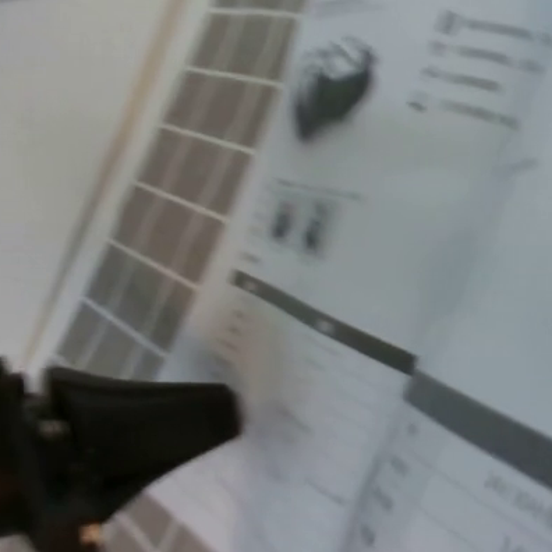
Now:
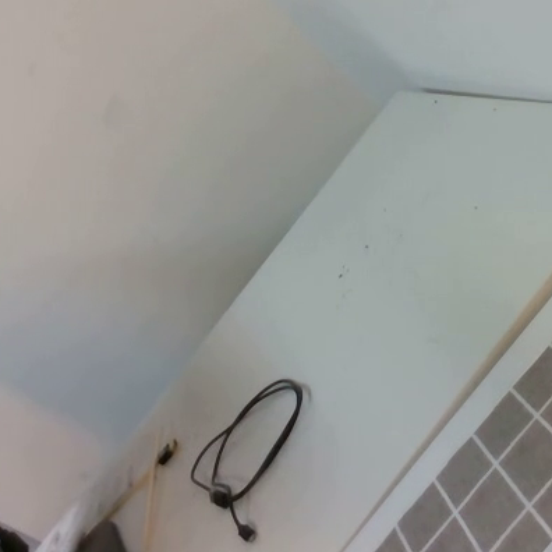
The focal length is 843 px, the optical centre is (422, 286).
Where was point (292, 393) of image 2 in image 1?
out of view
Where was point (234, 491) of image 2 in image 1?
out of view
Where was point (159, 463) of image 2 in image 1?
out of view
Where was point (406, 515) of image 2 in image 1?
hidden
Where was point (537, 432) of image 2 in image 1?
[113, 333]
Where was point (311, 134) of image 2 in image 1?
out of view
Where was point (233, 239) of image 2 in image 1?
out of view
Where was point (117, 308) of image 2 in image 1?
out of view
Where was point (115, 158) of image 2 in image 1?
out of view
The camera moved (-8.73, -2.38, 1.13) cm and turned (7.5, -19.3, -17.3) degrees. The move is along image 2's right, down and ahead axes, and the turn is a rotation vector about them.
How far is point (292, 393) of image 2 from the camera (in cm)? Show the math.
Match in image 1: out of view, so can't triangulate
Estimated depth ≈ 79.1 cm
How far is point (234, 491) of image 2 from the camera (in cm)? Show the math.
Match in image 1: out of view, so can't triangulate
Estimated depth ≈ 75.7 cm
